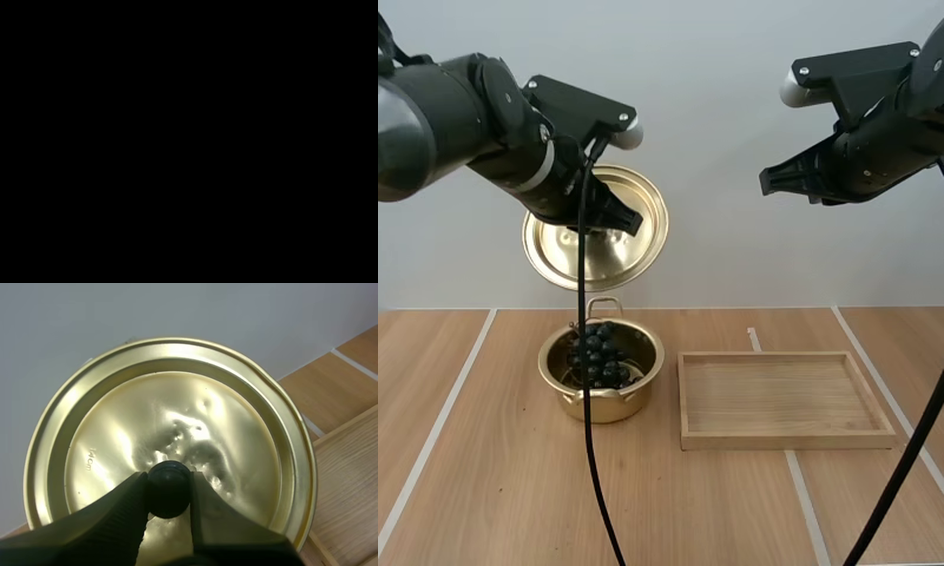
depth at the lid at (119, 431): 148 mm
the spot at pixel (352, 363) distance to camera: 457 mm
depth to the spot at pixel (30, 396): 254 mm
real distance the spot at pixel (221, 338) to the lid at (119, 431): 237 mm
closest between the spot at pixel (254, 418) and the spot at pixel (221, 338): the spot at pixel (254, 418)
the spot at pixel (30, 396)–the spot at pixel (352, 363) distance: 550 mm
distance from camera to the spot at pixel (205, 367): 146 mm
